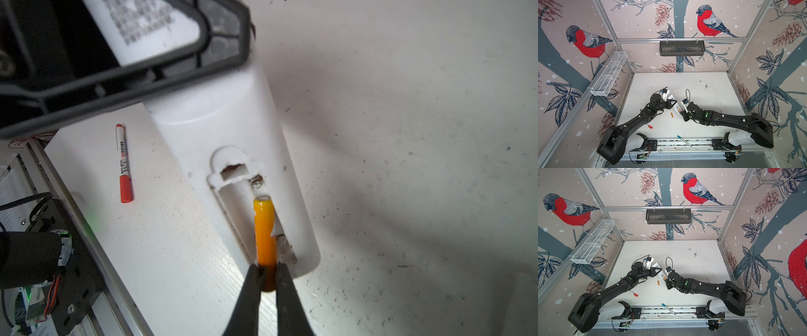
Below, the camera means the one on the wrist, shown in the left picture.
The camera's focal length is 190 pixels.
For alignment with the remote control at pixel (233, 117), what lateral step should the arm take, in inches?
0.5 to the left
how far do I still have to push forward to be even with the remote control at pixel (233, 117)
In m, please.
0.010
